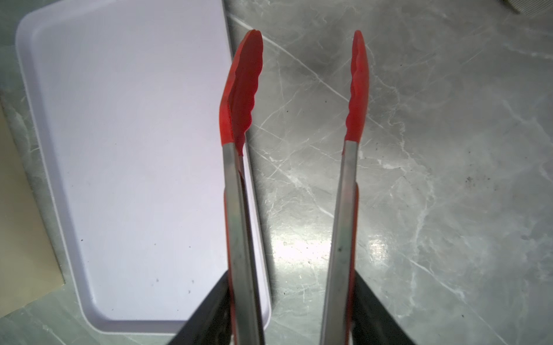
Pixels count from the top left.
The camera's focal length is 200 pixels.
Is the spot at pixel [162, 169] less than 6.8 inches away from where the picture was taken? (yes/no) no
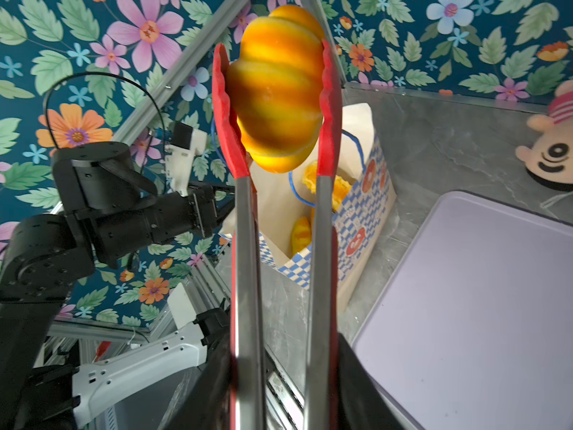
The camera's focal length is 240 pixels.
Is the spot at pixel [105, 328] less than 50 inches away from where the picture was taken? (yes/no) yes
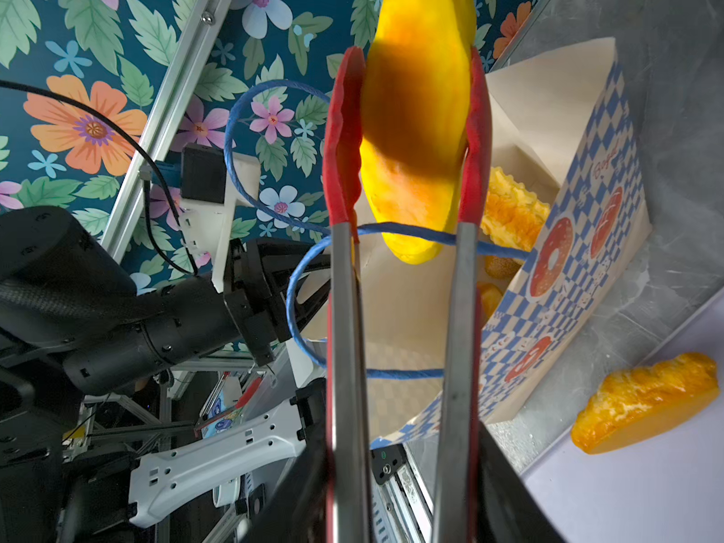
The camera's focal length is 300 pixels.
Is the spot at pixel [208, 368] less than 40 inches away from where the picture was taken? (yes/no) yes
